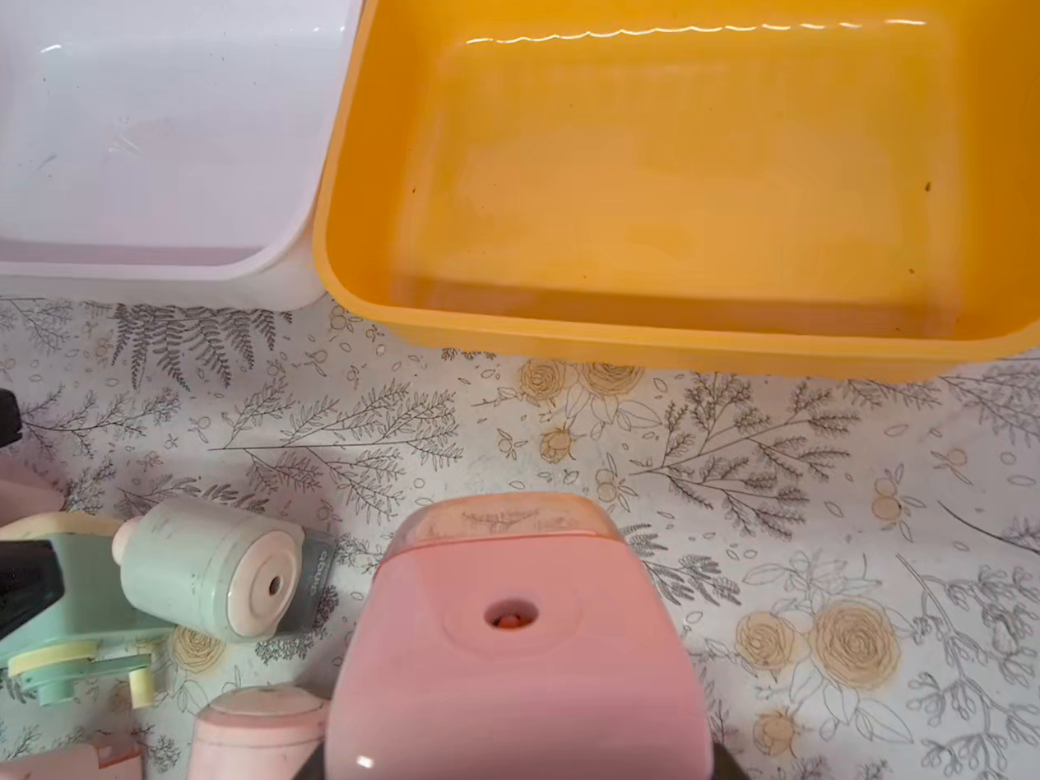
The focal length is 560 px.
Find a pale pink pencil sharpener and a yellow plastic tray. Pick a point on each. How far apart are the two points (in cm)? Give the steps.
Pale pink pencil sharpener: pixel (517, 752), depth ≈ 6.9 cm
Yellow plastic tray: pixel (759, 176), depth ≈ 33.3 cm
Offset across the image ≈ 24.4 cm
Depth offset = 33.3 − 6.9 = 26.4 cm
Total distance = √(offset across the image² + depth offset²) = √(24.4² + 26.4²) = 35.9 cm
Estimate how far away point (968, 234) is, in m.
0.297
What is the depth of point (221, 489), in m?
0.355
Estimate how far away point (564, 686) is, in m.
0.071
